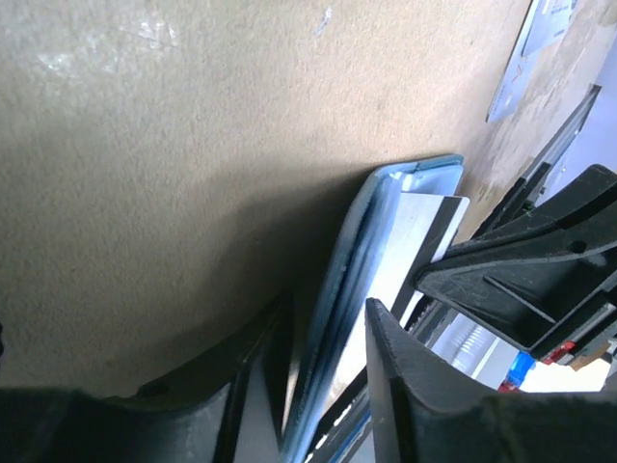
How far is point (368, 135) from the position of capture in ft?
0.47

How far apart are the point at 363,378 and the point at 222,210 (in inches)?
9.09

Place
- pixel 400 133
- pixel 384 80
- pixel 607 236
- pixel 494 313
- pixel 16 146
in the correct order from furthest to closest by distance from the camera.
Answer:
pixel 494 313
pixel 607 236
pixel 400 133
pixel 384 80
pixel 16 146

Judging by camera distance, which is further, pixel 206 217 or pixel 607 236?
pixel 607 236

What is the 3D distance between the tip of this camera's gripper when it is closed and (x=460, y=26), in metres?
0.12

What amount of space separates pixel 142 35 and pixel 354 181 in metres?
0.09

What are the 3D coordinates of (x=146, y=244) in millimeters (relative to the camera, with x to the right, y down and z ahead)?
(-35, 3, 93)

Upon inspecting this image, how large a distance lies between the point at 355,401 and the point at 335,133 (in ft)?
0.77

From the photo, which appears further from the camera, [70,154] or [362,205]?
[362,205]

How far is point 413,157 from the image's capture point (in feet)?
0.60

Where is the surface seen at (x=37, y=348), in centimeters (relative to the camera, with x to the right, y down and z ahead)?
(-5.2, 2.3, 8.5)

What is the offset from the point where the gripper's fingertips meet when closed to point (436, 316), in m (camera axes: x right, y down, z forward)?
(0.117, 0.057, 0.241)

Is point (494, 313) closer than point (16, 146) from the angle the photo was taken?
No

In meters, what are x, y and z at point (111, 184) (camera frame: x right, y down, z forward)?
(-0.036, -0.009, 0.080)

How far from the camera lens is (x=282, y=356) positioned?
11.1cm

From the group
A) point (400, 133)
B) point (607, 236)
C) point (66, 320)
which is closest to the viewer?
point (66, 320)

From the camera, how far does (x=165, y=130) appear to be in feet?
0.27

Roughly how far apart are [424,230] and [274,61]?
120 millimetres

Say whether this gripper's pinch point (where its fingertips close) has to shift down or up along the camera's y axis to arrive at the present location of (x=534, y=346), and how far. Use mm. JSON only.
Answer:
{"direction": "down", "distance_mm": 38}

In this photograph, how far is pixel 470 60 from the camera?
0.590 ft

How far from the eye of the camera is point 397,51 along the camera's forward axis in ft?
0.43

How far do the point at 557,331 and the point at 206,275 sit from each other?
0.19m

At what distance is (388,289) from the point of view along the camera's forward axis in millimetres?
187

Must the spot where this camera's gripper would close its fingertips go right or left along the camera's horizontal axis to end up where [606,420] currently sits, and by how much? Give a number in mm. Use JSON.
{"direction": "right", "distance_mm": 16}

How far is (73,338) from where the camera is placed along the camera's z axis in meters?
0.09

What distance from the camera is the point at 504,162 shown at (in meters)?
0.34
